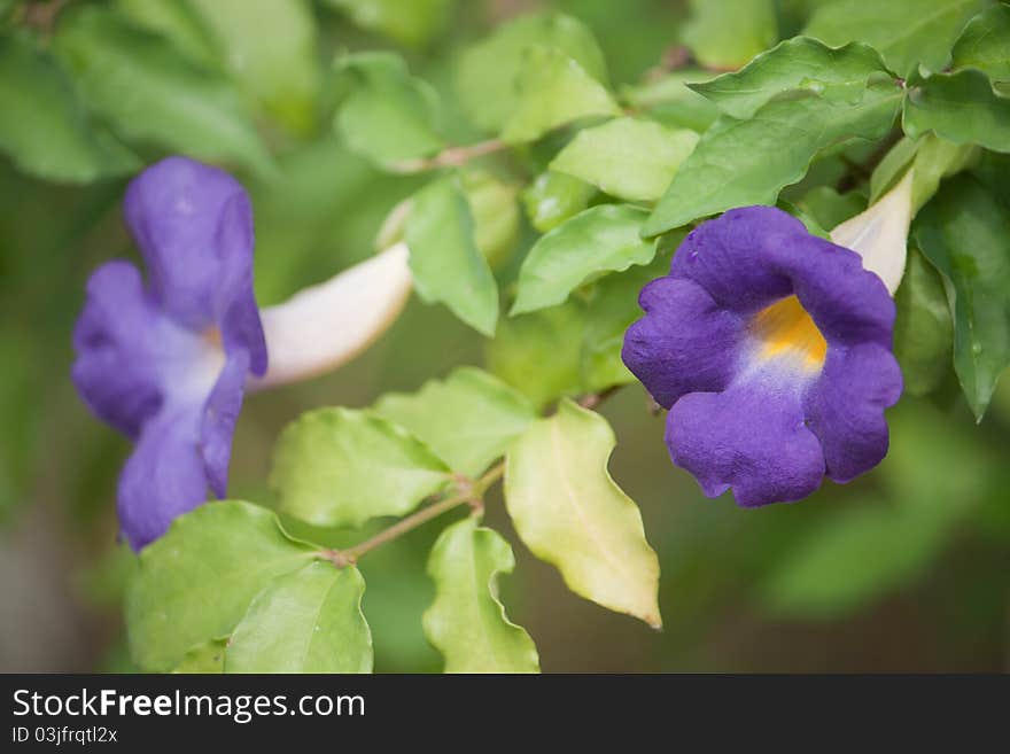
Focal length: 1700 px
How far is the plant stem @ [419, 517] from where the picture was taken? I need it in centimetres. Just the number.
22.4
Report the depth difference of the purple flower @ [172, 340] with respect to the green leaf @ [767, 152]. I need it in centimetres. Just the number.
5.9
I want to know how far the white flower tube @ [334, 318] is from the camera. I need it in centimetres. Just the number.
25.0
